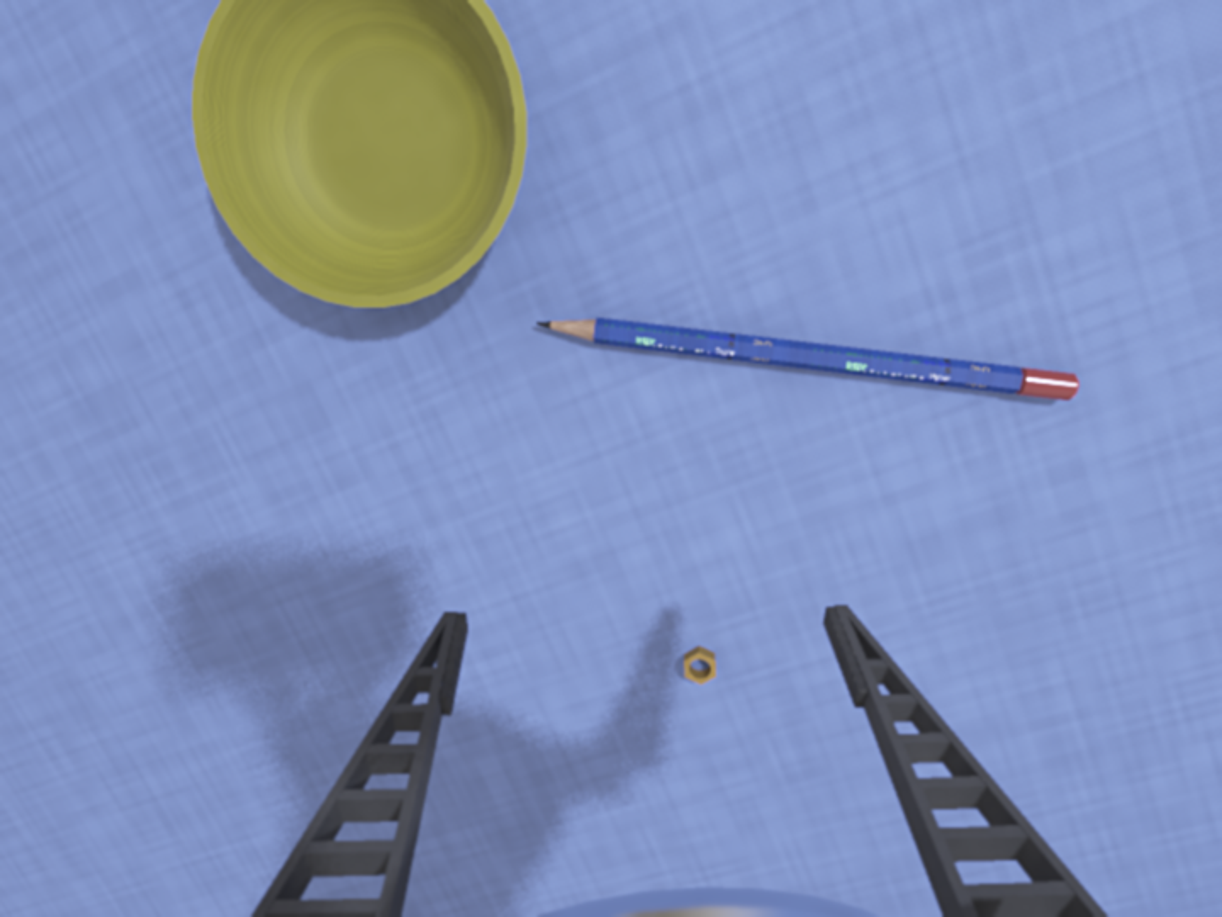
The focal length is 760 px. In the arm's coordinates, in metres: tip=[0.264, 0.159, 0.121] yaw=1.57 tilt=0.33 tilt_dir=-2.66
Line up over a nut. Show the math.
Nut: at (696, 673)
Spot straight below the gripper: (667, 505)
Gap right in the image ≈ 0.010 m
Gap up in the image ≈ -0.054 m
Image right, in the arm's axes = (cos(yaw), sin(yaw)) = (cos(1.57), sin(1.57)) = (0.001, 1.000)
Image up, in the arm's axes = (-sin(yaw), cos(yaw)) = (-1.000, 0.001)
Move = gap right × image right + gap up × image up = 0.010 × (0.001, 1.000) + (-0.054) × (-1.000, 0.001) = (0.054, 0.010) m
Goal = tip + move = (0.264, 0.159) + (0.054, 0.010) = (0.318, 0.169) m
Length of the move = √(0.054² + 0.010²) = 0.055 m
Lined up before moving (within 0.02 m)? 0.055 ≥ 0.02, so no
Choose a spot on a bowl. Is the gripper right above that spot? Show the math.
Bowl: at (360, 140)
Spot straight below the gripper: (667, 505)
Gap right in the image ≈ -0.086 m
Gap up in the image ≈ 0.104 m
Image right, in the arm's axes = (cos(yaw), sin(yaw)) = (cos(1.57), sin(1.57)) = (0.001, 1.000)
Image up, in the arm's axes = (-sin(yaw), cos(yaw)) = (-1.000, 0.001)
Move = gap right × image right + gap up × image up = -0.086 × (0.001, 1.000) + 0.104 × (-1.000, 0.001) = (-0.104, -0.086) m
Goal = tip + move = (0.264, 0.159) + (-0.104, -0.086) = (0.160, 0.073) m
Length of the move = √((-0.104)² + (-0.086)²) = 0.135 m
Lined up (within 0.02 m)? 0.135 ≥ 0.02, so no
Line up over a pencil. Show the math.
Pencil: at (824, 357)
Spot straight below the gripper: (667, 505)
Gap right in the image ≈ 0.041 m
Gap up in the image ≈ 0.046 m
Image right, in the arm's axes = (cos(yaw), sin(yaw)) = (cos(1.57), sin(1.57)) = (0.001, 1.000)
Image up, in the arm's axes = (-sin(yaw), cos(yaw)) = (-1.000, 0.001)
Move = gap right × image right + gap up × image up = 0.041 × (0.001, 1.000) + 0.046 × (-1.000, 0.001) = (-0.046, 0.041) m
Goal = tip + move = (0.264, 0.159) + (-0.046, 0.041) = (0.218, 0.200) m
Length of the move = √((-0.046)² + 0.041²) = 0.062 m
Lined up before moving (within 0.02 m)? 0.062 ≥ 0.02, so no
